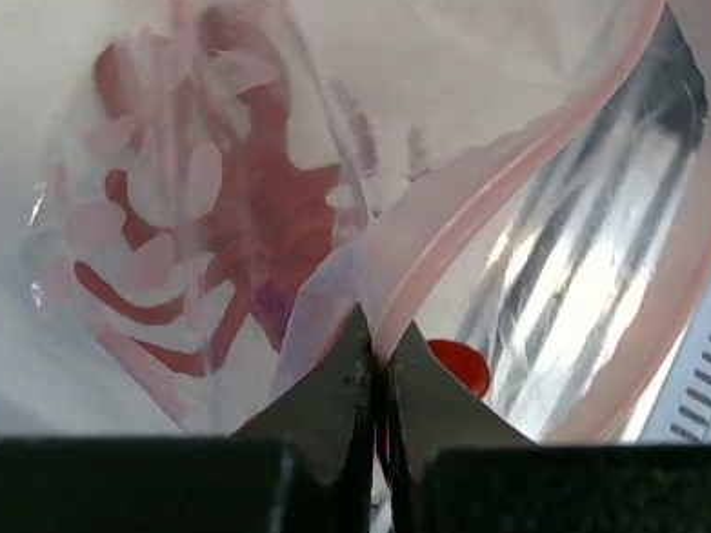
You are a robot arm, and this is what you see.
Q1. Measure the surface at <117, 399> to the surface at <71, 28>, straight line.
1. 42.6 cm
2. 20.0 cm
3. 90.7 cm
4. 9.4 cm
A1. 2

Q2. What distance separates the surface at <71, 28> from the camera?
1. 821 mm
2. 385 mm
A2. 2

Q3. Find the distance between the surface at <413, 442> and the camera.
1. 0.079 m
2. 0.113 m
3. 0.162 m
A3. 1

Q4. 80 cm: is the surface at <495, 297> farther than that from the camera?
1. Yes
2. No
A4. 2

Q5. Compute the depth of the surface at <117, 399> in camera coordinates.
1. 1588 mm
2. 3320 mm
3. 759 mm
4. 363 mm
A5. 4

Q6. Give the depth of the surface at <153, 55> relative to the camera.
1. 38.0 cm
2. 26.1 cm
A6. 1

